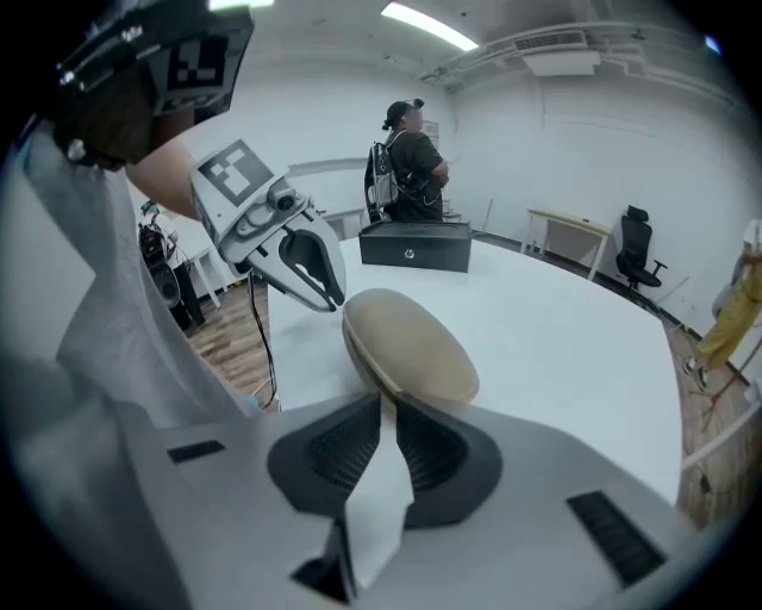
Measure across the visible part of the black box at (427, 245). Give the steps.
Physical size ≈ 24.5 cm
Opposite edges: (358, 239), (471, 249)
Apparent size = √((471 - 358)² + (249 - 239)²) = 113 px
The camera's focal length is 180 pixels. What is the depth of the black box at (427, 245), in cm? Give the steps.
Distance from the camera = focal length × physical size / apparent size = 180 × 24.5 / 113 = 39.0 cm
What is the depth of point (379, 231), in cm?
41.3
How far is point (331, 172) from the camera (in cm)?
248.3
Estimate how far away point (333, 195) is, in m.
2.72
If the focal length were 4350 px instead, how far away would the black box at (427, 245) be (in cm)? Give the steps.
Distance from the camera = focal length × physical size / apparent size = 4350 × 24.5 / 113 = 943.1 cm
